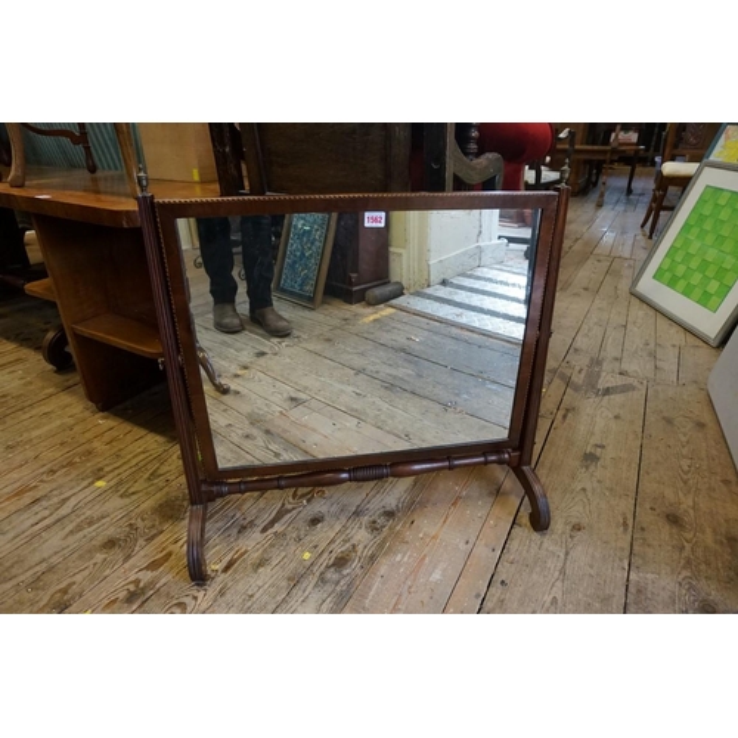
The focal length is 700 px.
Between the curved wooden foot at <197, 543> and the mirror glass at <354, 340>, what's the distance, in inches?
15.1in

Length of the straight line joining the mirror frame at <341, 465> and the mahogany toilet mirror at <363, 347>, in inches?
7.4in

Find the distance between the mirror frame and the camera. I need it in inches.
43.1in

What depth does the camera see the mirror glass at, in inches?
43.2in

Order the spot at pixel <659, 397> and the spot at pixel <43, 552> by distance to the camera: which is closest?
the spot at pixel <43, 552>

